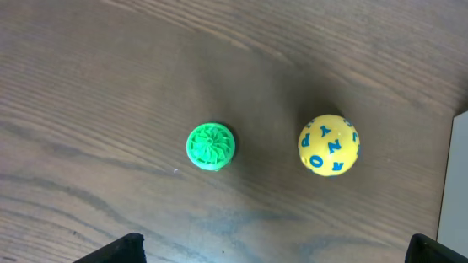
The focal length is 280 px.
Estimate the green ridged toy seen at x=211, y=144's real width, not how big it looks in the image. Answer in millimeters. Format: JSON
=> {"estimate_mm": 51}
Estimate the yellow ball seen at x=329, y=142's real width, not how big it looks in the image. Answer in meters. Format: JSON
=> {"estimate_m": 0.061}
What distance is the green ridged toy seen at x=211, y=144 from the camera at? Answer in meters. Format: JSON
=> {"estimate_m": 0.290}
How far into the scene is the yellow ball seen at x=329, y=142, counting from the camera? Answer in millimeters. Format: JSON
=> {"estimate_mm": 266}
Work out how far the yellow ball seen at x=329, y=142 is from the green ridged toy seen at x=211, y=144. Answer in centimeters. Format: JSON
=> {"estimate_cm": 12.2}
